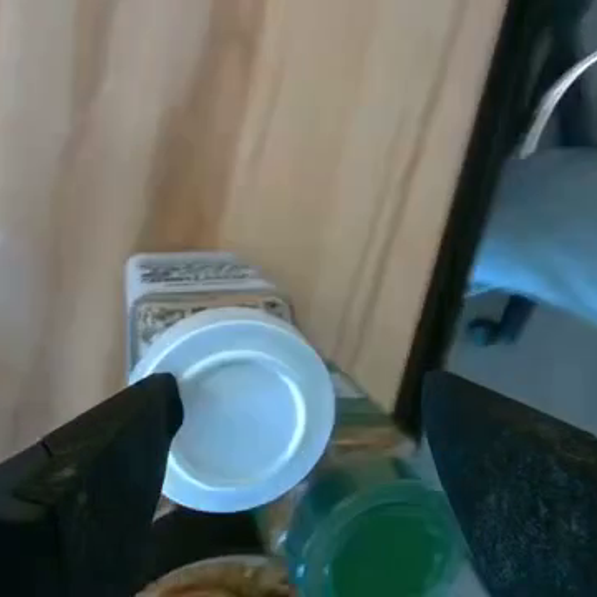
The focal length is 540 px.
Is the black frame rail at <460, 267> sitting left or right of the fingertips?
right

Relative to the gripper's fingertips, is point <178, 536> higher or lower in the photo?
lower

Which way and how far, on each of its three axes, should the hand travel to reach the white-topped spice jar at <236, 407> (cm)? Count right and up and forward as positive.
-1.1, -0.5, 0.4

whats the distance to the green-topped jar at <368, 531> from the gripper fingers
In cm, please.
4.8

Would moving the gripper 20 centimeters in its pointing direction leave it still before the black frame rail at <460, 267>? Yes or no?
no

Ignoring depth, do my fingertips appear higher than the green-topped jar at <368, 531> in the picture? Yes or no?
yes

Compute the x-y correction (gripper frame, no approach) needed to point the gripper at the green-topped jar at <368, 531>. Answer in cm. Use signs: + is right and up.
2.2, -4.2

